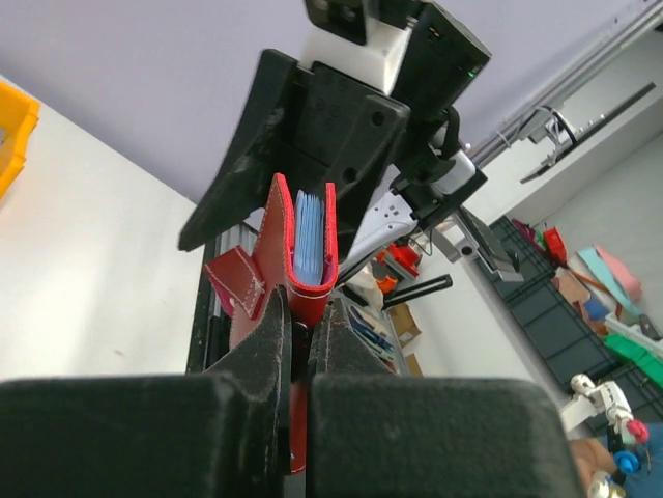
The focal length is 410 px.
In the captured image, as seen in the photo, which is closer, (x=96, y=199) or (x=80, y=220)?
(x=80, y=220)

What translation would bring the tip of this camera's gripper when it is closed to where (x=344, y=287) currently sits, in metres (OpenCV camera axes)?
(0.033, 0.069, 0.902)

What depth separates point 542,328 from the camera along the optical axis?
232.8 centimetres

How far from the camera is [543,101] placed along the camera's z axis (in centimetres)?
73.9

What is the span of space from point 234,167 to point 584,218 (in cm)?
293.3

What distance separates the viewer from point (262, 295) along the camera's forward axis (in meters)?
0.193

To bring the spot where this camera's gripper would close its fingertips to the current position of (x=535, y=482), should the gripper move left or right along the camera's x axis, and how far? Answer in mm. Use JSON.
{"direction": "right", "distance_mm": 21}

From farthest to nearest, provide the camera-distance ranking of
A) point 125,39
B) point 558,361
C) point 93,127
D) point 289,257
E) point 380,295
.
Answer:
point 558,361 > point 380,295 > point 93,127 > point 125,39 > point 289,257

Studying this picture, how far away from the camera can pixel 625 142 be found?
8.327ft

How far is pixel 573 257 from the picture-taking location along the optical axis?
2437 mm

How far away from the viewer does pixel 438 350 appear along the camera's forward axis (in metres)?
2.776

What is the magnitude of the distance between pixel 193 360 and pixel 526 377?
7.322 ft

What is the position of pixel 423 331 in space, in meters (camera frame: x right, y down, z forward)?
(0.646, 0.561, 2.946)

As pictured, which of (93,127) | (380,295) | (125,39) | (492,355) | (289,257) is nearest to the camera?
(289,257)

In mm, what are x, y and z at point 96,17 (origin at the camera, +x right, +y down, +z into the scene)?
(-362, -361, 611)

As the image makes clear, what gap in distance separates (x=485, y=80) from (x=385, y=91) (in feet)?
2.046

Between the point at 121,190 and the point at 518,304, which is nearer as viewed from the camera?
the point at 121,190

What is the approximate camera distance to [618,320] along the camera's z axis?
2.102 m

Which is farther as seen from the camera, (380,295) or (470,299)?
(470,299)

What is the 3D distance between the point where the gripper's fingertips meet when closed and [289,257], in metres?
0.032

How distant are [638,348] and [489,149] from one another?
174.5 cm

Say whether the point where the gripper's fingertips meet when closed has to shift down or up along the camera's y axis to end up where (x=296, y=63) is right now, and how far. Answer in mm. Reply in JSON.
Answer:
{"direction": "up", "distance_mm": 124}

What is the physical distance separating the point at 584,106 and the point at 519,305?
51.46 inches

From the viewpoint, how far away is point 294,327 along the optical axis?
0.371 feet

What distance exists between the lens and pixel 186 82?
27.11 inches

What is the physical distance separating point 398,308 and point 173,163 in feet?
8.332

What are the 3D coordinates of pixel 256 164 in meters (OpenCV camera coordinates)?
(-0.046, -0.052, 0.237)
